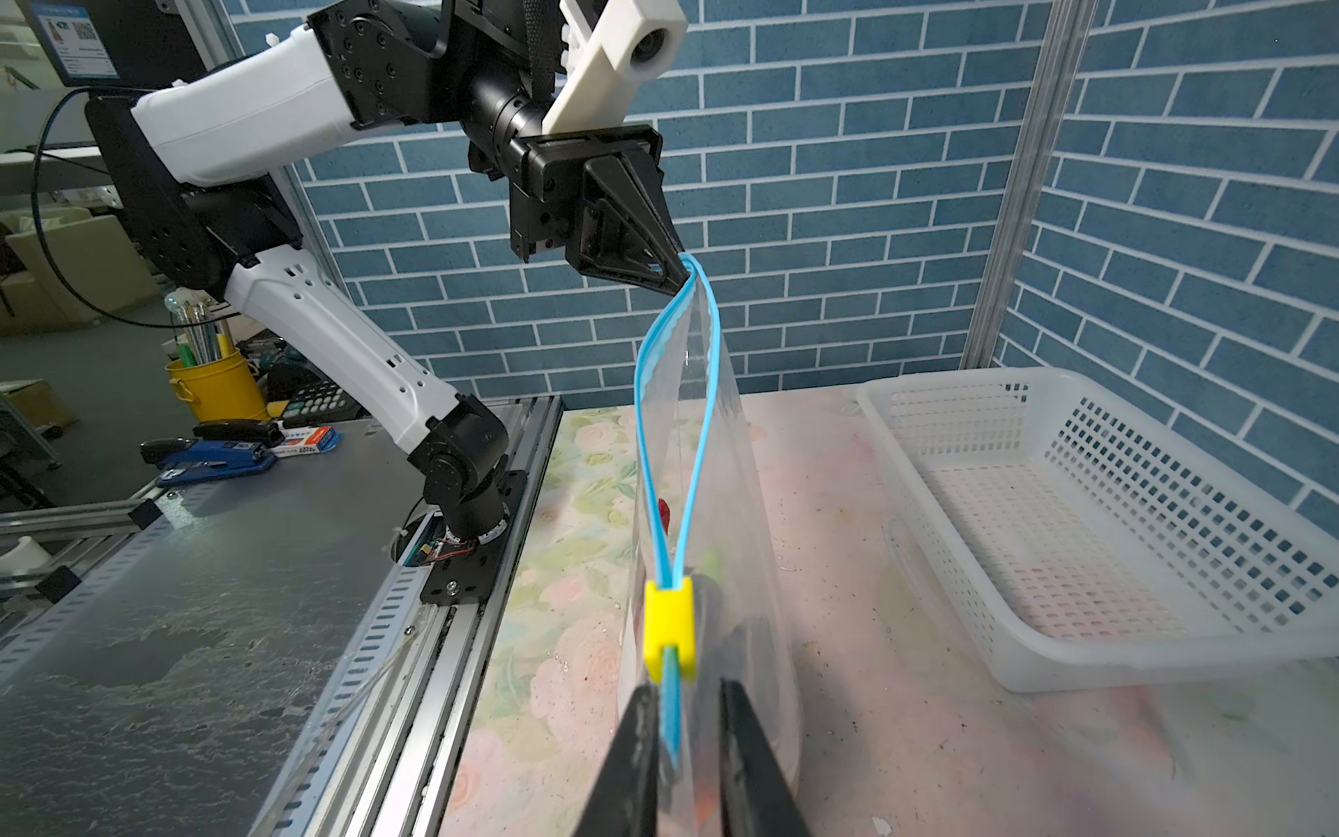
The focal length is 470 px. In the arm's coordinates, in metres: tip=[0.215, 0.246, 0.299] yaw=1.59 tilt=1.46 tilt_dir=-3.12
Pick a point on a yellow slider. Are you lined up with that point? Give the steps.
Yellow slider: at (670, 626)
Spot straight below the gripper: (676, 708)
Gap right in the picture ~ 0.001 m
Gap up in the picture ~ -0.004 m
Picture right, in the arm's axes = (cos(yaw), sin(yaw)) = (cos(1.59), sin(1.59)) = (-0.019, 1.000)
Picture up, in the arm's axes = (-sin(yaw), cos(yaw)) = (-1.000, -0.019)
Move = gap right * picture right + gap up * picture up = 0.001 * (-0.019, 1.000) + (-0.004) * (-1.000, -0.019) = (0.004, 0.001) m
Target = tip + move = (0.215, 0.246) + (0.004, 0.001) = (0.219, 0.247) m
Distance to move = sqrt(0.004**2 + 0.001**2) = 0.004 m
Lined up (within 0.02 m)? 0.004 < 0.02, so yes
